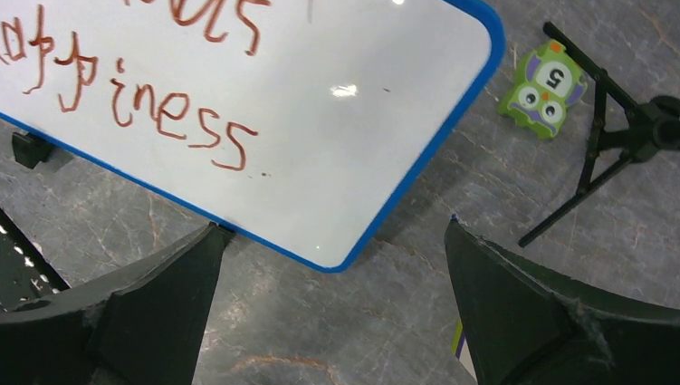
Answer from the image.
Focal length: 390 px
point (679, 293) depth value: 34.6 centimetres
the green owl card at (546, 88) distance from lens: 31.3 centimetres
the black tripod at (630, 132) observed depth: 28.0 centimetres
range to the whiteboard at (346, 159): 22.7 centimetres
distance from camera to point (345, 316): 32.5 centimetres
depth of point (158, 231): 31.2 centimetres
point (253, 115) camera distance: 22.3 centimetres
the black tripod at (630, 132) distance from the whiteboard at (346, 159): 21.4 centimetres
